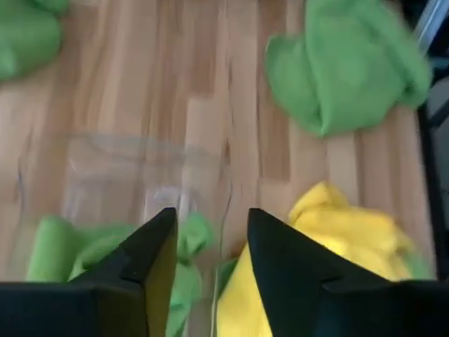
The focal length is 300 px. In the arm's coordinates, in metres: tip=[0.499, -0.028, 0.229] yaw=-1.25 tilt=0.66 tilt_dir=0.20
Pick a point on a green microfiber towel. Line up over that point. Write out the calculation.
Green microfiber towel: at (349, 69)
Where the gripper would land: (184, 249)
Error right in the picture: about 0.211 m
Error up in the picture: about 0.222 m
Picture right, in the arm's axes = (cos(yaw), sin(yaw)) = (cos(-1.25), sin(-1.25)) = (0.315, -0.949)
Picture up, in the arm's axes = (-sin(yaw), cos(yaw)) = (0.949, 0.315)
Move = error right * picture right + error up * picture up = 0.211 * (0.315, -0.949) + 0.222 * (0.949, 0.315) = (0.277, -0.130) m
New position = tip + move = (0.499, -0.028) + (0.277, -0.130) = (0.776, -0.158) m
Distance to move = sqrt(0.277^2 + (-0.130)^2) = 0.306 m
Already lined up (within 0.02 m)? 0.306 >= 0.02, so no
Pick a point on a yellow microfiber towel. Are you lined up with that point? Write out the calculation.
Yellow microfiber towel: at (357, 232)
Where the gripper would land: (184, 249)
Error right in the picture: about 0.177 m
Error up in the picture: about 0.018 m
Picture right, in the arm's axes = (cos(yaw), sin(yaw)) = (cos(-1.25), sin(-1.25)) = (0.315, -0.949)
Picture up, in the arm's axes = (-sin(yaw), cos(yaw)) = (0.949, 0.315)
Move = error right * picture right + error up * picture up = 0.177 * (0.315, -0.949) + 0.018 * (0.949, 0.315) = (0.073, -0.162) m
New position = tip + move = (0.499, -0.028) + (0.073, -0.162) = (0.572, -0.190) m
Distance to move = sqrt(0.073^2 + (-0.162)^2) = 0.178 m
Lined up (within 0.02 m)? 0.178 >= 0.02, so no
